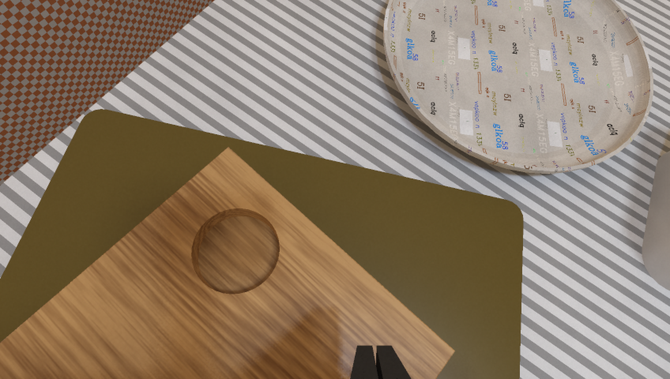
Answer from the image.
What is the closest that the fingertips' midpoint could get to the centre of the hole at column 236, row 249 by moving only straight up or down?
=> 6.7 centimeters
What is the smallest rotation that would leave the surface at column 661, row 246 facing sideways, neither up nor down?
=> 0 deg
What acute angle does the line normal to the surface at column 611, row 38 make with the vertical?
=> 32 deg
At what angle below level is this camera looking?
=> 69 deg
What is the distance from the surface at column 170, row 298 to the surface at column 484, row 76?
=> 22.5 centimeters
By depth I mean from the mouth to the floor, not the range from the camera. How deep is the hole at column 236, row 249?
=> 1.3 centimeters
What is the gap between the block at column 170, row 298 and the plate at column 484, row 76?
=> 9.0 centimeters
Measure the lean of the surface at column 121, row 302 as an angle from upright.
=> 90 deg
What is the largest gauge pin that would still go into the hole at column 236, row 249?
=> 4.0 centimeters
